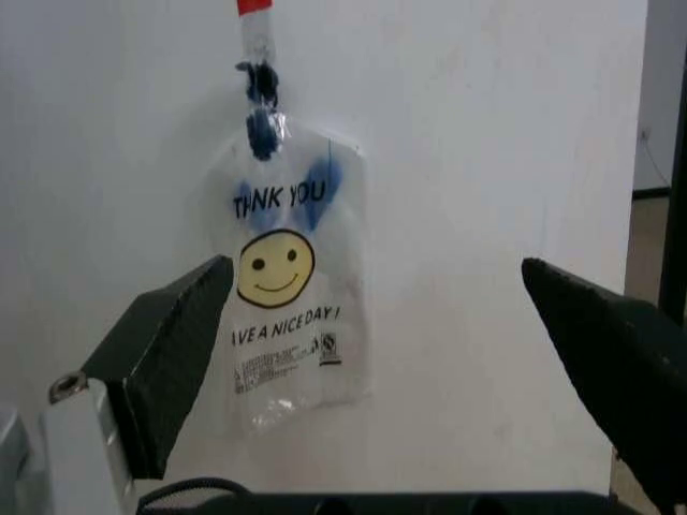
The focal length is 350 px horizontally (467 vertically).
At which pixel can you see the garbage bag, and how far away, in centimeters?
[288,290], 57.4 centimeters

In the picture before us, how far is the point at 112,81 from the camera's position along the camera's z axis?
1.757ft

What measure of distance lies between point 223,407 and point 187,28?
46.8cm

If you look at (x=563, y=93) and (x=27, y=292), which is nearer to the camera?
(x=563, y=93)

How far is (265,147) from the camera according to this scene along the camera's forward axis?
1.743 ft

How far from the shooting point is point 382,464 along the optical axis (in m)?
0.622

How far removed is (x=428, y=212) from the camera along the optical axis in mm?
529

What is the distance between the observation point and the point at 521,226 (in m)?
0.520

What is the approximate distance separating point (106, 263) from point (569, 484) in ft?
2.768

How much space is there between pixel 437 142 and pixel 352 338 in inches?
10.45

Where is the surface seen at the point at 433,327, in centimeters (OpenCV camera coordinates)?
(15.2, 8.3, 56.3)

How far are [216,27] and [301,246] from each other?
26.8 cm

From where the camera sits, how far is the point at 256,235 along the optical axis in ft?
1.845

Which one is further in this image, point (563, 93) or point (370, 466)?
point (370, 466)

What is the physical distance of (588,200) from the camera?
0.504 meters

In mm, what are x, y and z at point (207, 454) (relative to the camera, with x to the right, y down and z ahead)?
(-245, 274, 655)

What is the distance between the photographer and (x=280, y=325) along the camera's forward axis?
0.588m
